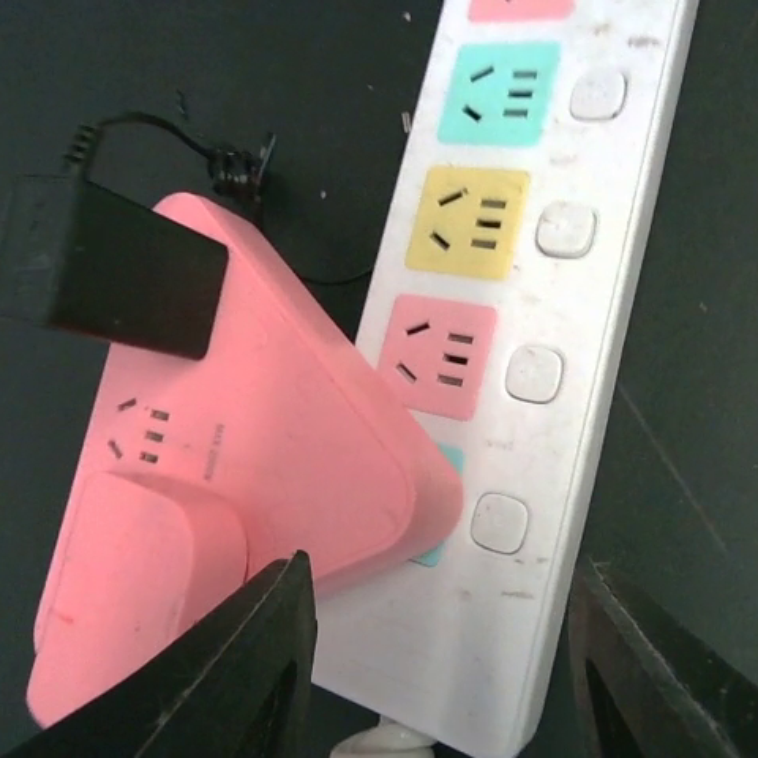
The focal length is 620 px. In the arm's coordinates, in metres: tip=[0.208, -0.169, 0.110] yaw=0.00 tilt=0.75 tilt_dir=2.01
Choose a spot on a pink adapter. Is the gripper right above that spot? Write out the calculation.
Pink adapter: at (259, 450)
Going straight down, the gripper lands at: (548, 566)
Gap right in the image ≈ -0.069 m
Gap up in the image ≈ 0.030 m
Image right, in the arm's axes = (cos(yaw), sin(yaw)) = (cos(0.00), sin(0.00)) = (1.000, 0.000)
Image up, in the arm's axes = (-sin(yaw), cos(yaw)) = (0.000, 1.000)
Move = gap right × image right + gap up × image up = -0.069 × (1.000, 0.000) + 0.030 × (0.000, 1.000) = (-0.069, 0.030) m
New position = tip + move = (0.208, -0.169) + (-0.069, 0.030) = (0.139, -0.139) m
Distance to move = √((-0.069)² + 0.030²) = 0.075 m
Lined up (within 0.02 m)? 0.075 ≥ 0.02, so no
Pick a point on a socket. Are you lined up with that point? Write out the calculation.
Socket: at (471, 209)
Going straight down, the gripper lands at: (548, 566)
Gap right in the image ≈ -0.020 m
Gap up in the image ≈ 0.104 m
Image right, in the arm's axes = (cos(yaw), sin(yaw)) = (cos(0.00), sin(0.00)) = (1.000, 0.000)
Image up, in the arm's axes = (-sin(yaw), cos(yaw)) = (0.000, 1.000)
Move = gap right × image right + gap up × image up = -0.020 × (1.000, 0.000) + 0.104 × (0.000, 1.000) = (-0.020, 0.104) m
New position = tip + move = (0.208, -0.169) + (-0.020, 0.104) = (0.188, -0.065) m
Distance to move = √((-0.020)² + 0.104²) = 0.106 m
Lined up (within 0.02 m)? 0.106 ≥ 0.02, so no
